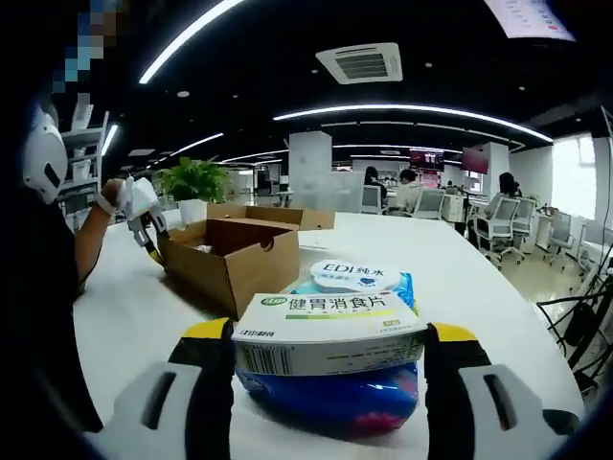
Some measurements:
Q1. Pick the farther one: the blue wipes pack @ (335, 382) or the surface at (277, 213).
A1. the surface at (277, 213)

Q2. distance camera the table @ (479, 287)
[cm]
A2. 28.8cm

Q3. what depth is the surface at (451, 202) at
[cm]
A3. 307.7cm

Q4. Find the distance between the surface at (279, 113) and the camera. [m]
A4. 3.608m

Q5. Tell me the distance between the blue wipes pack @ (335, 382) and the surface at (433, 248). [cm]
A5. 52.4cm

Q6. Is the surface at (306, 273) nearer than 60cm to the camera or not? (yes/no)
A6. yes

